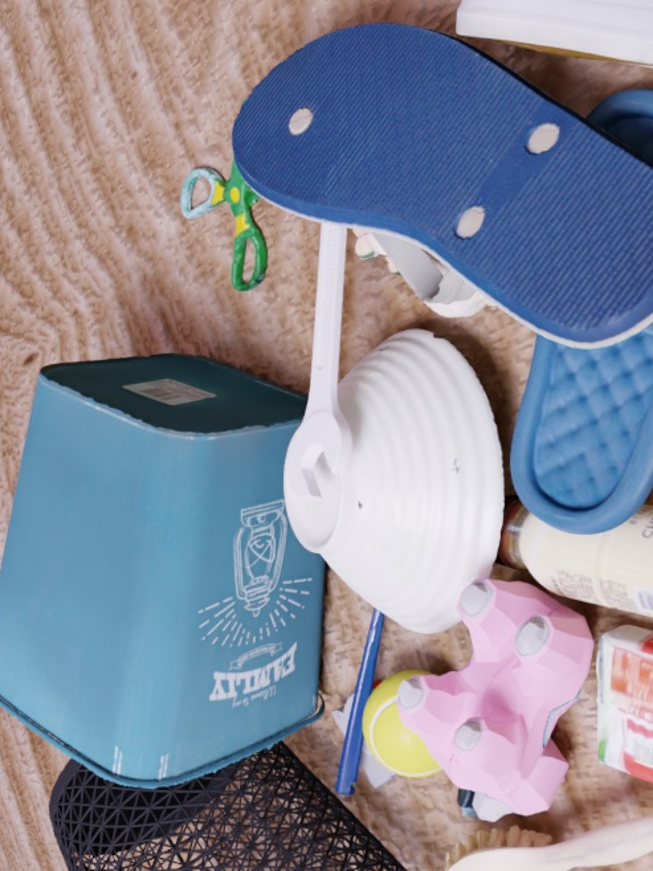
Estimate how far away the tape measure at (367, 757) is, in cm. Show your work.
Opposite edges: (331, 712), (385, 785)
True size parallel to the image plane ≈ 6.1 cm
Apparent size = √((385 - 331)² + (785 - 712)²) = 91 px
Focal length ≈ 1220 px
Depth = focal length × true size / apparent size = 1220 × 6.1 / 91 = 81.8 cm
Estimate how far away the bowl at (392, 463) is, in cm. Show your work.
Opposite edges: (411, 329), (413, 632)
True size parallel to the image plane ≈ 17.3 cm
Apparent size = √((413 - 411)² + (632 - 329)²) = 303 px
Depth = focal length × true size / apparent size = 1220 × 17.3 / 303 = 69.7 cm
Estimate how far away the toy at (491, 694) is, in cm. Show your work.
Opposite edges: (494, 579), (494, 820)
True size parallel to the image plane ≈ 13.1 cm
Apparent size = 820 - 579 = 241 px
Depth = focal length × true size / apparent size = 1220 × 13.1 / 241 = 66.3 cm
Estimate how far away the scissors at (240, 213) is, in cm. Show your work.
Opposite edges: (192, 170), (265, 277)
True size parallel to the image plane ≈ 8.6 cm
Apparent size = √((265 - 192)² + (277 - 170)²) = 130 px
Depth = focal length × true size / apparent size = 1220 × 8.6 / 130 = 80.7 cm
